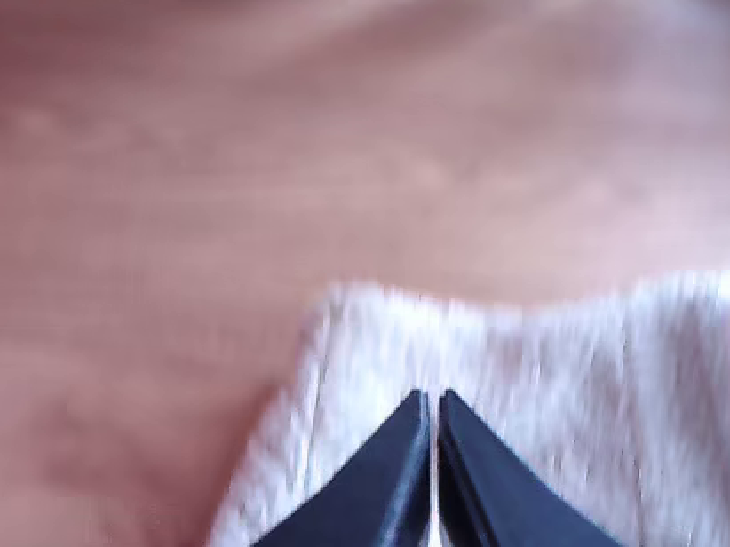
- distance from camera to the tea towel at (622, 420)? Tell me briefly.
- That's 22.7 cm.
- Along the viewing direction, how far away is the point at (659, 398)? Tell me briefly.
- 23.1 cm from the camera.
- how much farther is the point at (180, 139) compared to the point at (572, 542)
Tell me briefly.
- 25.0 cm, approximately.
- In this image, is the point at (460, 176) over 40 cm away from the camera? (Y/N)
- N
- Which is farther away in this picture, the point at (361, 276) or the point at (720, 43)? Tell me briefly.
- The point at (720, 43) is the more distant one.
